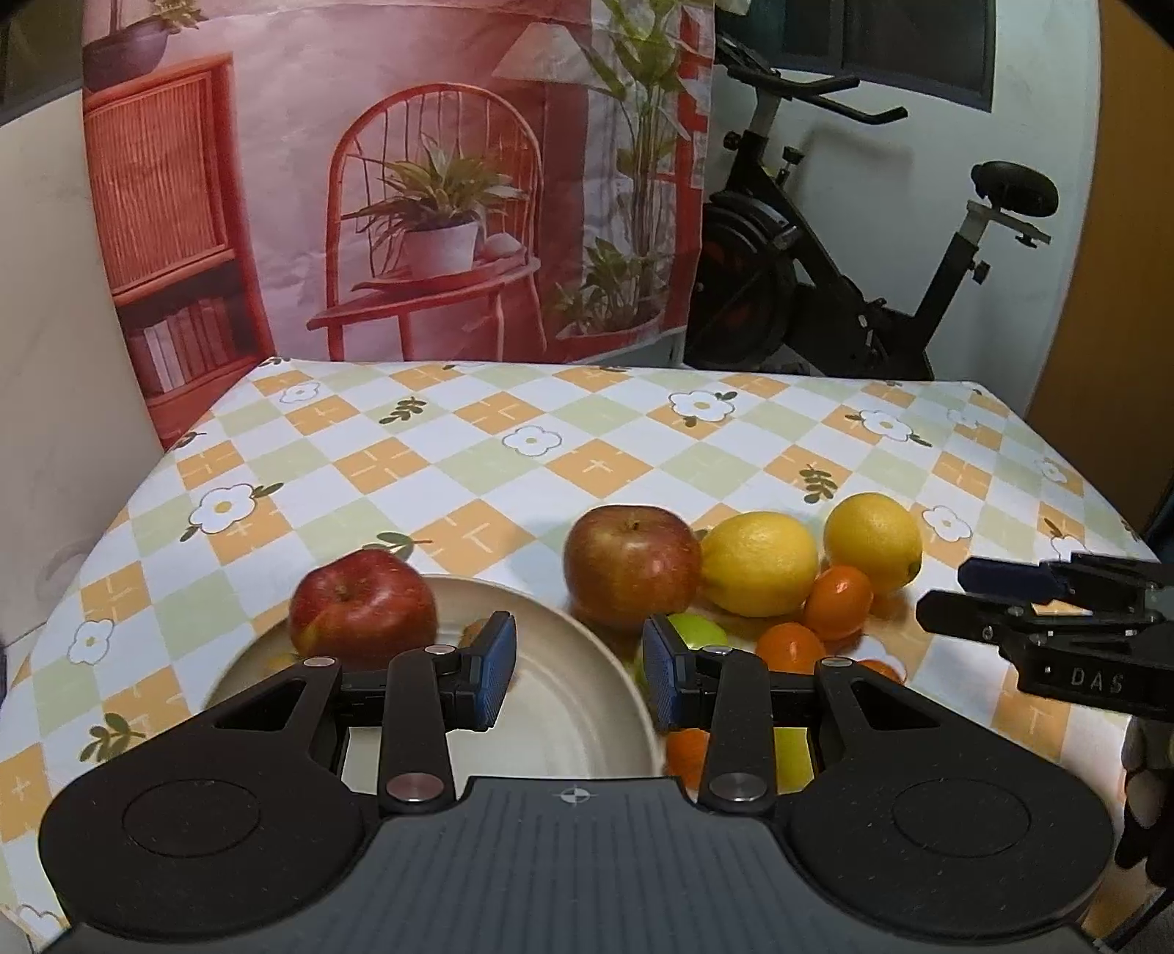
- Splitting the picture with one vertical line so the red apple at [362, 607] and the lemon land on different sides, which side gets the red apple at [362, 607]: left or right?
= left
- To slide the red apple at [362, 607] horizontally in the image until it touches the lemon, which way does the red apple at [362, 607] move, left or right?
= right
